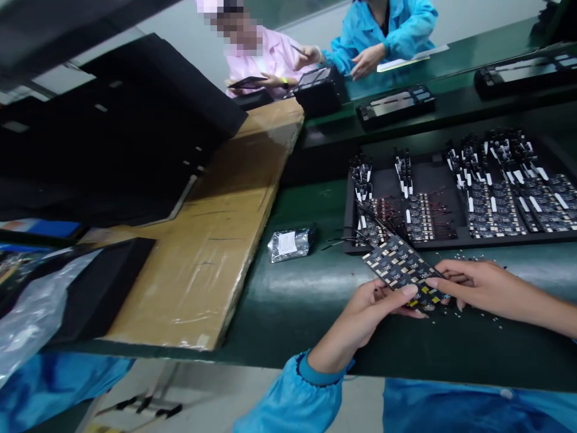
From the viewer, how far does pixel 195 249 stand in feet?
2.132

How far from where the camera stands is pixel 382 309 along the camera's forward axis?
214 millimetres

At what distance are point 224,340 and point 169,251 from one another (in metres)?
0.382

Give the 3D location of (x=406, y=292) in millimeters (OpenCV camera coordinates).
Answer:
(144, 135, 208)

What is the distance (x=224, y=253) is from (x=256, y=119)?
86.3 centimetres

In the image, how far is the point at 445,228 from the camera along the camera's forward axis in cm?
25.6

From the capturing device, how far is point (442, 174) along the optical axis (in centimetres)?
31.3

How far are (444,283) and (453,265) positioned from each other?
0.034 m

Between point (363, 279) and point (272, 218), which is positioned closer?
point (363, 279)

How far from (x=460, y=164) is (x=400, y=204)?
16.9 cm

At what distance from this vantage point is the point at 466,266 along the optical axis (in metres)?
0.168

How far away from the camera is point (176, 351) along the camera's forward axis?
49.3 centimetres

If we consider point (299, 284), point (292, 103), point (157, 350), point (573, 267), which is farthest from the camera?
point (292, 103)

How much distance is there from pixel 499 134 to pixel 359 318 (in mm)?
513

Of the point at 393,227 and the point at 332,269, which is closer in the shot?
the point at 393,227

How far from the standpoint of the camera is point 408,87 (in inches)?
21.55

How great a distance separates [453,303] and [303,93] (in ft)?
3.105

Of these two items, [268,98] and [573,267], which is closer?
[573,267]

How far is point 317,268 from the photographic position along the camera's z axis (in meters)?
0.402

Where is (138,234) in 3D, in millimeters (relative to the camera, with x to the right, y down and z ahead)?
(-414, 73, 831)

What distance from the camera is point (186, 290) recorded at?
22.79 inches

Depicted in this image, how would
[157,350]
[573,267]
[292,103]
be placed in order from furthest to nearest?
[292,103] → [157,350] → [573,267]

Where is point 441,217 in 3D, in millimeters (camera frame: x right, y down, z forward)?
(265, 3, 269)
